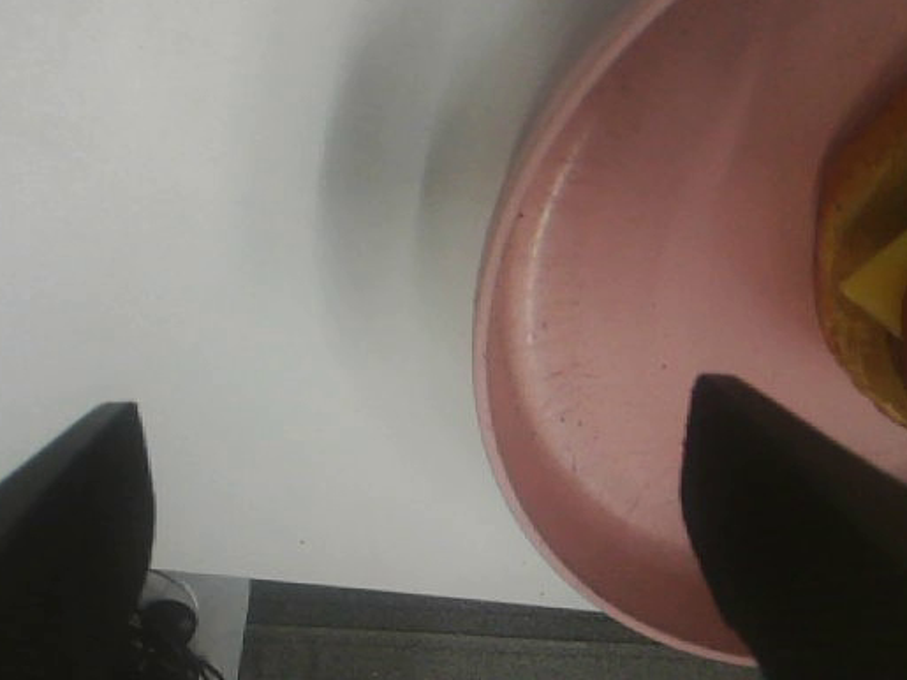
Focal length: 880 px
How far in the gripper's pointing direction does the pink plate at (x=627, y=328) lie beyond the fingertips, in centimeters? 10.0
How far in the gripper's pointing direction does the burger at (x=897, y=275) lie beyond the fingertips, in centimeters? 7.8
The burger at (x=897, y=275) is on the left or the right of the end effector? right
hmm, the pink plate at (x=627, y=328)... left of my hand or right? right
